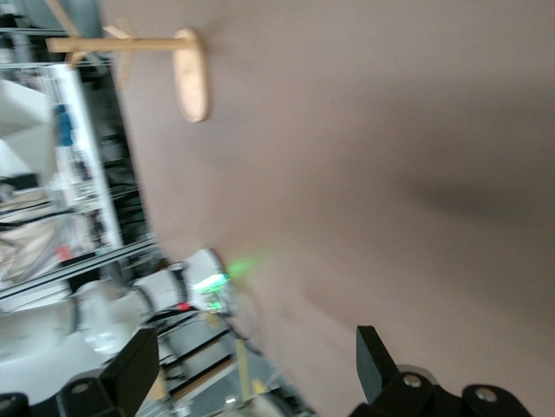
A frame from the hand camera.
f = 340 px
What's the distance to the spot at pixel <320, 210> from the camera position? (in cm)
around 61.7 centimeters
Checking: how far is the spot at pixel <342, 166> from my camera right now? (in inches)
around 21.4 inches
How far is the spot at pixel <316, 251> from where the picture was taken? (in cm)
around 66.2 centimeters
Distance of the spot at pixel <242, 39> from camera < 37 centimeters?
no
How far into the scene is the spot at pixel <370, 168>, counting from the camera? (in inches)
around 19.7 inches
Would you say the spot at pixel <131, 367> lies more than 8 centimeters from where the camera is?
yes
